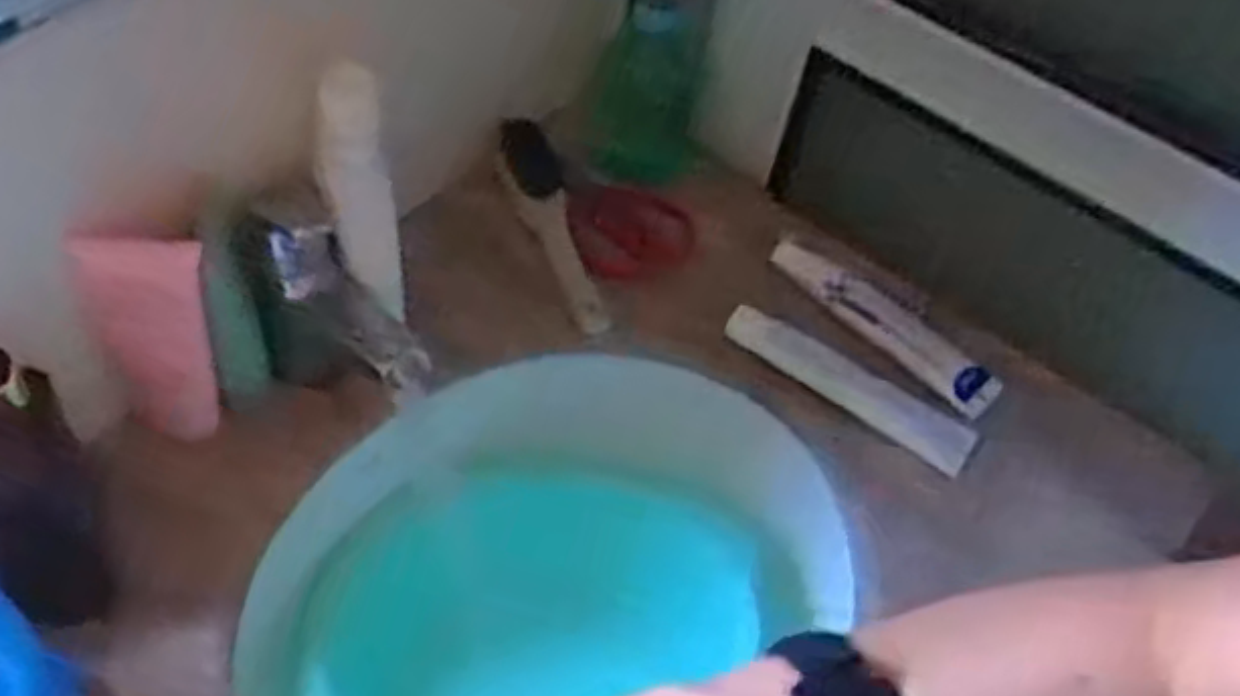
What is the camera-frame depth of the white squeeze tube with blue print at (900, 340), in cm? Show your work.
Edges: (778, 240), (992, 406)
Physical size across the view ≈ 19.1 cm
Size in the image = √((992 - 778)² + (406 - 240)²) = 271 px
Focal length ≈ 1180 px
Depth = focal length · physical size / size in the image = 1180 · 19.1 / 271 = 83.2 cm
